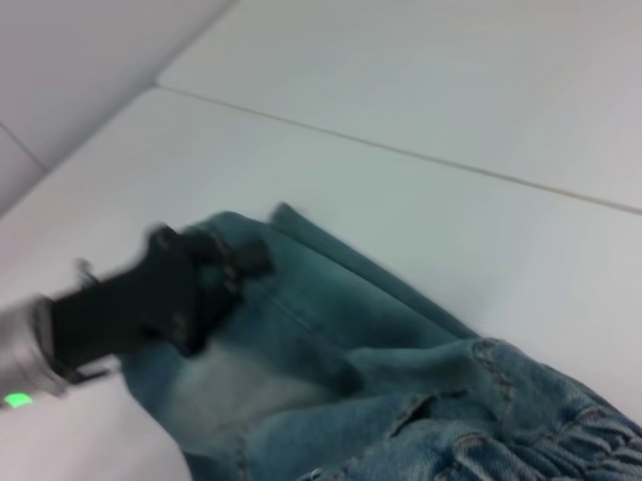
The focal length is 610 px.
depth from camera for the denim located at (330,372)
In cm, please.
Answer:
42.8cm.
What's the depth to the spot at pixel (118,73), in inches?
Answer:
34.2in.
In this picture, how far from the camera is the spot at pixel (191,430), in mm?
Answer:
448mm.
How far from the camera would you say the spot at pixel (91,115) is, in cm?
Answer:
86.3cm.
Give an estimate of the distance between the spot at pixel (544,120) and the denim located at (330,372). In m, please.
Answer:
0.284m.
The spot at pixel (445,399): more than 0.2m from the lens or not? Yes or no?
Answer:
Yes.
